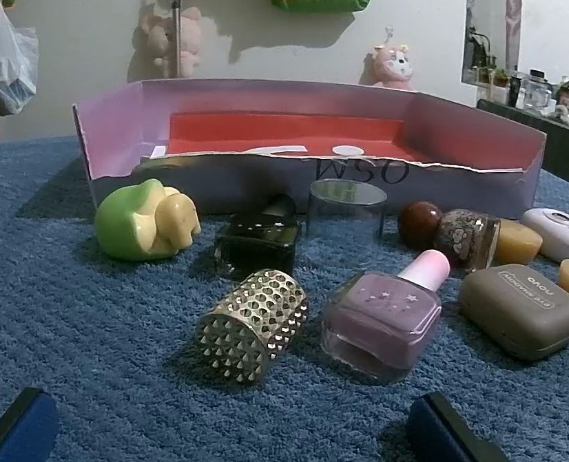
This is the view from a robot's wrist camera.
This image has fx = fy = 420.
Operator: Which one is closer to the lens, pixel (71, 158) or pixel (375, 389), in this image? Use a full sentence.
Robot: Of the two, pixel (71, 158) and pixel (375, 389), the one nearest the camera is pixel (375, 389).
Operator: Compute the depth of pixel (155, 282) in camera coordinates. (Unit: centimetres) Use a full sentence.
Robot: Pixel (155, 282) lies at roughly 17 cm from the camera.
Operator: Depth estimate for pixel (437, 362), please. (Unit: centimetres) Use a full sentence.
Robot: The distance between the lens and pixel (437, 362) is 14 cm.
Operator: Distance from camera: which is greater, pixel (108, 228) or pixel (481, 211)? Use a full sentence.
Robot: Seen from the camera, of pixel (108, 228) and pixel (481, 211) the further one is pixel (481, 211).
